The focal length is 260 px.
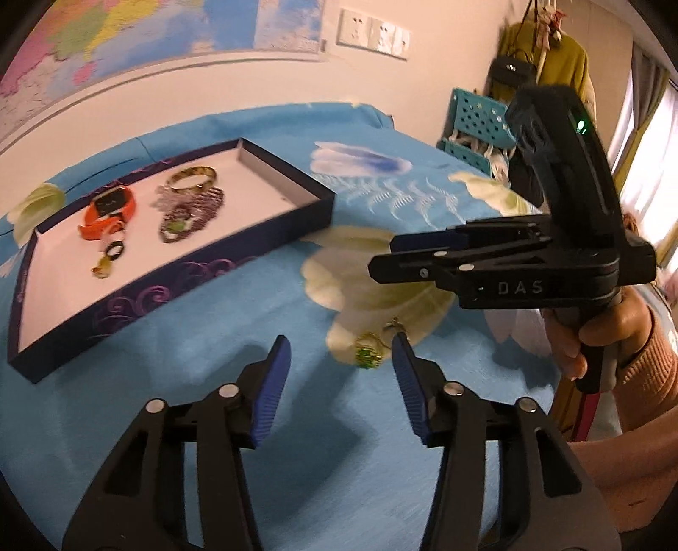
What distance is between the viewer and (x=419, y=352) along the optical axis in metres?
0.150

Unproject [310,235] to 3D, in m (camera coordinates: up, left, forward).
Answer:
(0.032, 0.025, 0.211)

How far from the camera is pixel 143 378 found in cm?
10.7

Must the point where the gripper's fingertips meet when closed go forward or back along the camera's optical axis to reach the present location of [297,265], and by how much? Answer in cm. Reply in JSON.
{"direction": "forward", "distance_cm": 5.5}

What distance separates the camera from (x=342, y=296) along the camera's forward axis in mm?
173

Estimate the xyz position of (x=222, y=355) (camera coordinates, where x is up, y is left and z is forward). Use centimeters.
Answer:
(-4.5, 6.6, 13.0)

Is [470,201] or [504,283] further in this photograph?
[470,201]

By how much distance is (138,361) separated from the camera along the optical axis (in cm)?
11.3

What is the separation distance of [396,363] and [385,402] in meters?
0.035

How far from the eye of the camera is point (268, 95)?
0.370 meters

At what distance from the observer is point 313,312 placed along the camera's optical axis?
16.1 centimetres

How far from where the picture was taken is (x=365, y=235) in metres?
0.220

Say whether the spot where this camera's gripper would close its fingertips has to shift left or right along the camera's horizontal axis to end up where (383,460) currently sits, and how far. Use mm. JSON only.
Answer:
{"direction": "right", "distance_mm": 21}

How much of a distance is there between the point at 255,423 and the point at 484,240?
0.176m

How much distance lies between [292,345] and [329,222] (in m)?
0.115

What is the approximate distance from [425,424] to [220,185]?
0.277 metres

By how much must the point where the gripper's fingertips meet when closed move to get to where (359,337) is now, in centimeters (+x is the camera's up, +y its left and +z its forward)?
(-0.3, -1.1, 2.2)

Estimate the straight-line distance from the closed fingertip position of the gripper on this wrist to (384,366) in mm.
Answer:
33

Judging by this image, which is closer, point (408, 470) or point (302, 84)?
point (408, 470)

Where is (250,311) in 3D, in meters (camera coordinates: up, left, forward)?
(-0.023, 0.056, 0.153)

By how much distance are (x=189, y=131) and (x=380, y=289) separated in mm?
361

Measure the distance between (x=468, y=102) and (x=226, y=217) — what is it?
0.942 metres

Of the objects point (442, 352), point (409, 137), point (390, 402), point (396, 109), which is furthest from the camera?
point (396, 109)

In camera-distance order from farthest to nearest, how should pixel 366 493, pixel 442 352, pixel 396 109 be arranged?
pixel 396 109 → pixel 442 352 → pixel 366 493

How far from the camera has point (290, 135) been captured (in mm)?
400

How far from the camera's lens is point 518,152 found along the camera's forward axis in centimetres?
86.3

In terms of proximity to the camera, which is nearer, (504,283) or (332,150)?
(504,283)
